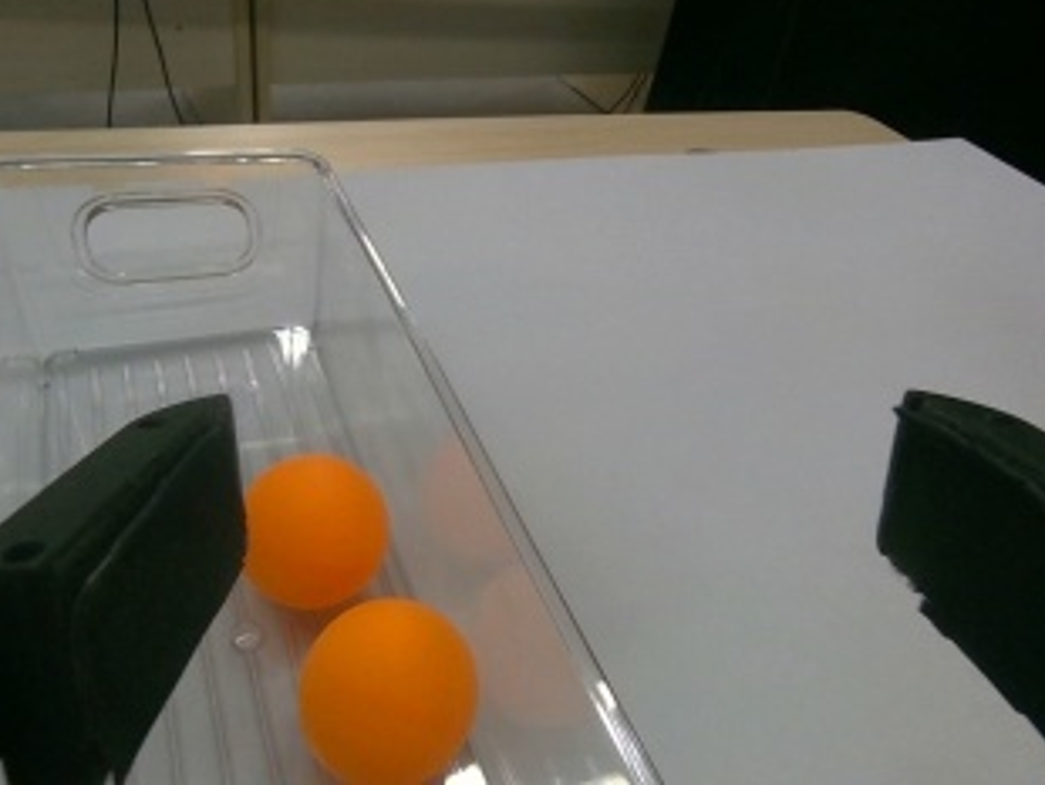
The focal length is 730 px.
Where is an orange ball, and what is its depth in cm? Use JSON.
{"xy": [318, 517], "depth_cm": 18.3}
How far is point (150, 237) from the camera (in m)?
0.308
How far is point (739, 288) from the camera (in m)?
0.371
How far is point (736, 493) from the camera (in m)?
0.267
